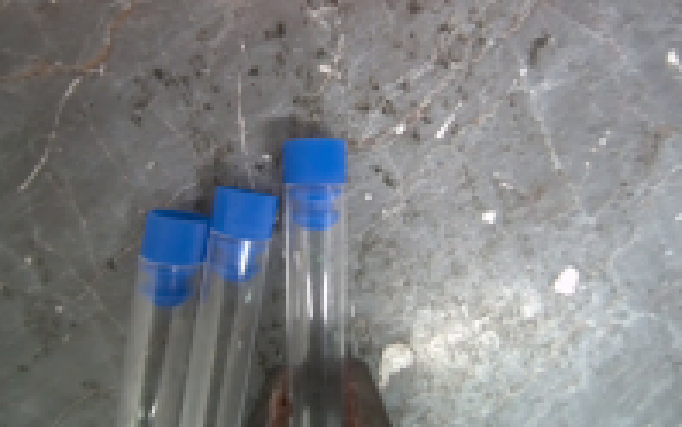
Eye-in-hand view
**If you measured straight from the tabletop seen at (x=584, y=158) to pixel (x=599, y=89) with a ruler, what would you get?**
1.8 cm

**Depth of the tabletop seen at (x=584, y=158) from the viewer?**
10.3 cm

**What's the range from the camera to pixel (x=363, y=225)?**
9.9 cm

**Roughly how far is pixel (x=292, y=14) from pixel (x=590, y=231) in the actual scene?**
9.9 cm

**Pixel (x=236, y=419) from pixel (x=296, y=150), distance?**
6.9 cm

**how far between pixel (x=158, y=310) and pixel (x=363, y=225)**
5.8 cm

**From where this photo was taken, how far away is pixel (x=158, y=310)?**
9.4 cm

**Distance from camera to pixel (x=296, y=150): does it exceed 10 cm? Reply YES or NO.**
NO

